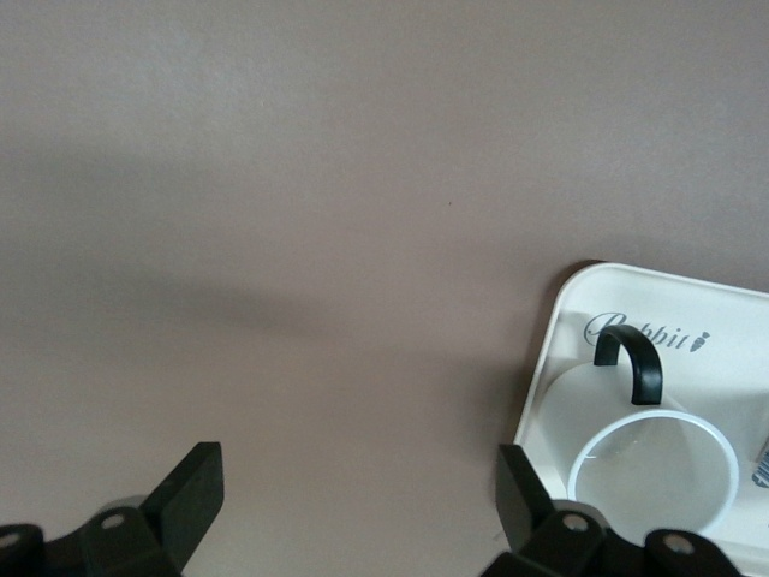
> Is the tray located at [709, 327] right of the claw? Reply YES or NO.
YES
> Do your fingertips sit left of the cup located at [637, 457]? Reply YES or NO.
YES
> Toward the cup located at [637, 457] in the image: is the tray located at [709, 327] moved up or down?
down
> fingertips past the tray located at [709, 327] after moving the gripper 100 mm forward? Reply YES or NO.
NO
